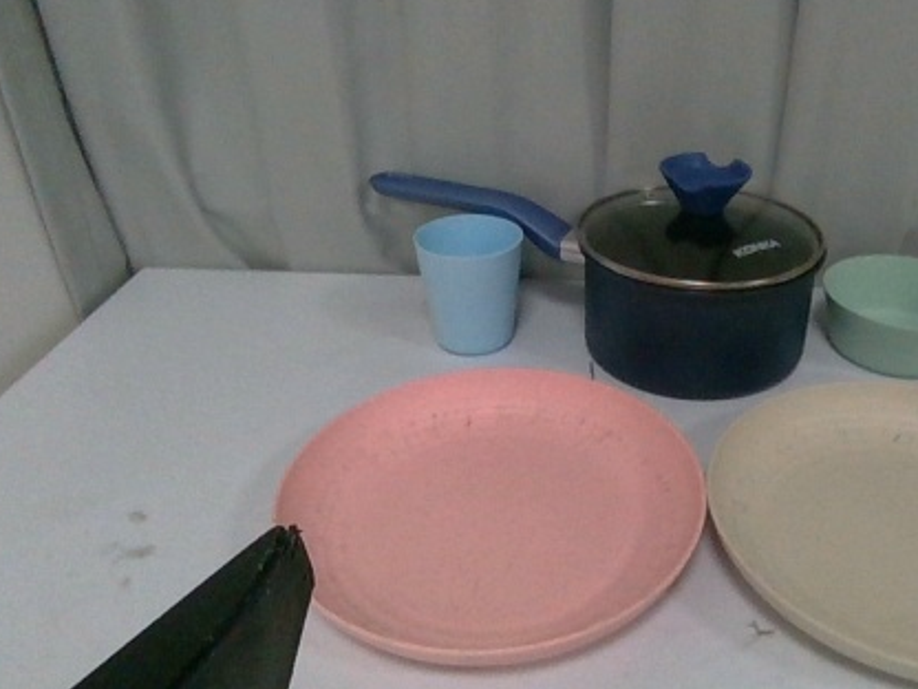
The straight-line distance between the gripper tips and the beige plate located at (879, 509) is 0.423 metres.
The forward offset of the pink plate located at (490, 515) from the gripper's fingertips along the tool axis is 0.296 metres.
The lateral move that lines the hand up with the pink plate located at (490, 515) is 0.049 metres to the left.
